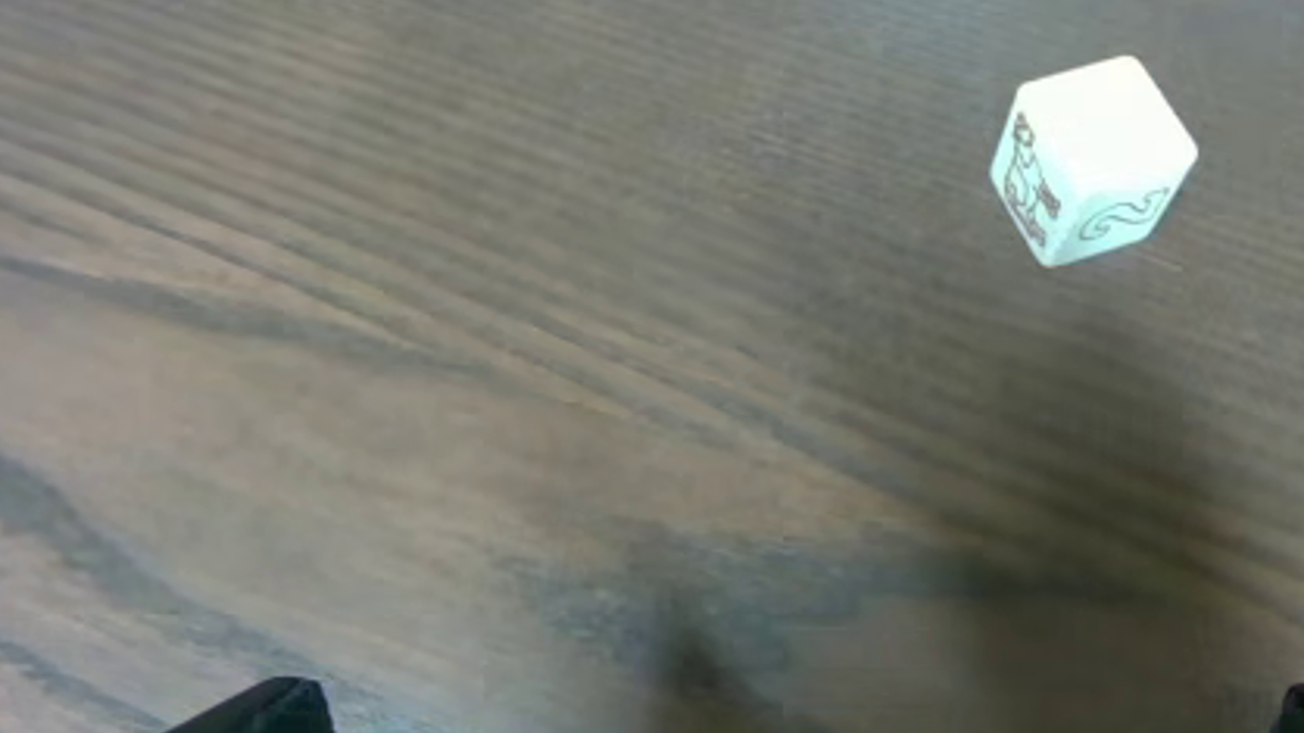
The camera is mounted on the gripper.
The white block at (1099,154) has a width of 0.04 metres.
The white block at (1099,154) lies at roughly 0.21 metres from the camera.
